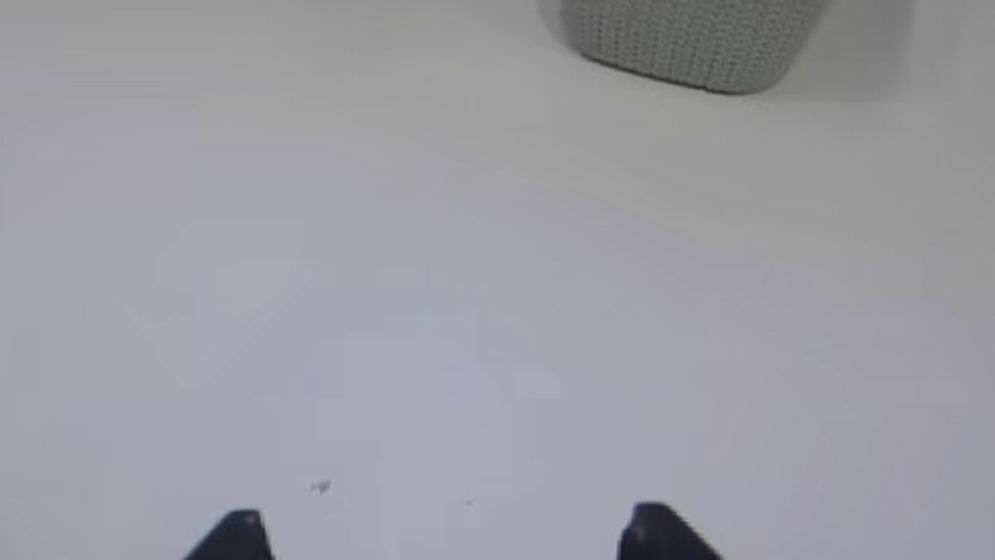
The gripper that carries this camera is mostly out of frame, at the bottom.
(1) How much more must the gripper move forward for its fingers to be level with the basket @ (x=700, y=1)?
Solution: 41.4 centimetres
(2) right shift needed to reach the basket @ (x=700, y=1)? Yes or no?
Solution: yes
